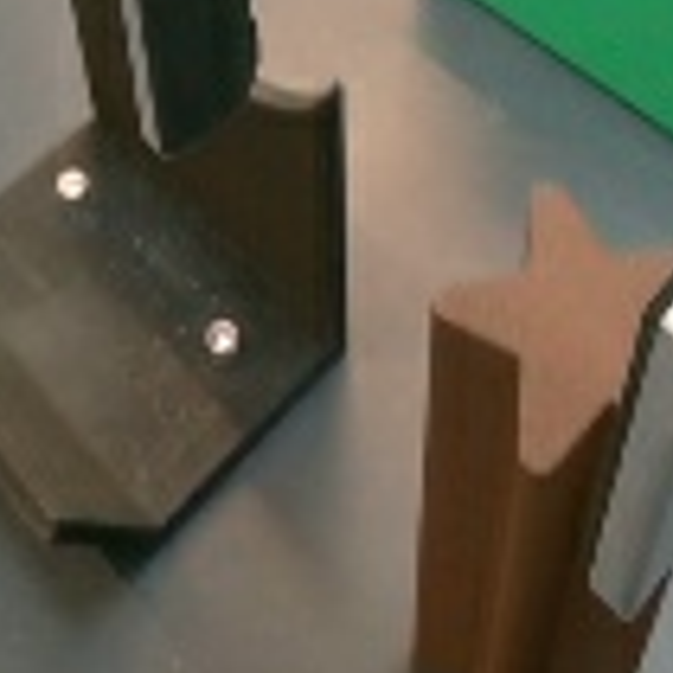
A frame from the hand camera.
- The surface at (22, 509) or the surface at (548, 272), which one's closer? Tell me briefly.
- The surface at (548, 272), it seems.
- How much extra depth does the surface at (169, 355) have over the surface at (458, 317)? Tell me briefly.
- Roughly 0.121 m.
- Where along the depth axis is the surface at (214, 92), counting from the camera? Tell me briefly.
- Maybe 0.179 m.
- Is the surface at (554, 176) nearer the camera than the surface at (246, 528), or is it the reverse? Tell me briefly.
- The surface at (246, 528), it seems.
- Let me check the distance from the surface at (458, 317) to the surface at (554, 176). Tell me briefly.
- Around 0.180 m, point to point.
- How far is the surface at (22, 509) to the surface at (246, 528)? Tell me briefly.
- Around 0.064 m, point to point.
